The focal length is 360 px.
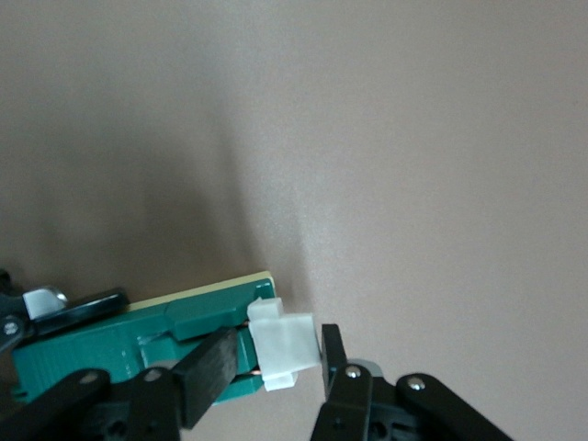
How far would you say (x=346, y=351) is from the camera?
21.3 centimetres

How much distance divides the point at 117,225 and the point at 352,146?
0.447 ft

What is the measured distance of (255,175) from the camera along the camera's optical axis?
19.8 centimetres

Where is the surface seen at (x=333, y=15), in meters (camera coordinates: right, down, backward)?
(0.021, -0.117, -0.200)

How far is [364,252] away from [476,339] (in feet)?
0.32

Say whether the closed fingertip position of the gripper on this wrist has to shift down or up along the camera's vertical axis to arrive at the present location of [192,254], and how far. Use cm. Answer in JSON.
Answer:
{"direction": "up", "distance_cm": 4.2}

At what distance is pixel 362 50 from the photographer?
20.4 centimetres

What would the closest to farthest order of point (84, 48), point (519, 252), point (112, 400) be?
point (112, 400)
point (84, 48)
point (519, 252)

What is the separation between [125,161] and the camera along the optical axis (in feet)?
0.61

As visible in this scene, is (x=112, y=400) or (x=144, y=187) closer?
(x=112, y=400)

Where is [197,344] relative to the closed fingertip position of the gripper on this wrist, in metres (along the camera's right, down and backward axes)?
(-0.032, -0.007, 0.012)

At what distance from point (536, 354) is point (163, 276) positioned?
245 mm

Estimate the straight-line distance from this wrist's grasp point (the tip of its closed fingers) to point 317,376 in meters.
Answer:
0.06

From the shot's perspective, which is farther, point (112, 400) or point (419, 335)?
point (419, 335)

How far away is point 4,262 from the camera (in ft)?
0.58

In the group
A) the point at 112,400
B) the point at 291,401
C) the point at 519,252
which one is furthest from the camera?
the point at 519,252

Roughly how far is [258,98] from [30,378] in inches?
6.82

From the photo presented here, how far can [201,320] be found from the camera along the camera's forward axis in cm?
15.2

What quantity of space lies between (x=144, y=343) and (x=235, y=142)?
110 mm

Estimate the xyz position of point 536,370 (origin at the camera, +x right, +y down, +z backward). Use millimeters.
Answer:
(162, 100, -238)

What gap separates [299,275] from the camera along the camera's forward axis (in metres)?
0.20

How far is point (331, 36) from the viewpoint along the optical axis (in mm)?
200

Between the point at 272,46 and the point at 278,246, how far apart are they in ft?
0.36

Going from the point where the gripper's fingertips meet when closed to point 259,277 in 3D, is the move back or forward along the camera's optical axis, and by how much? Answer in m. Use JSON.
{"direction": "forward", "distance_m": 0.028}

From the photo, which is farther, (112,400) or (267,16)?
(267,16)

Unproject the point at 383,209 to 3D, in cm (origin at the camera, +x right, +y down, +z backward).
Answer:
(5.2, -0.8, -21.2)

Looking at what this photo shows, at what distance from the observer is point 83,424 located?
0.09 metres
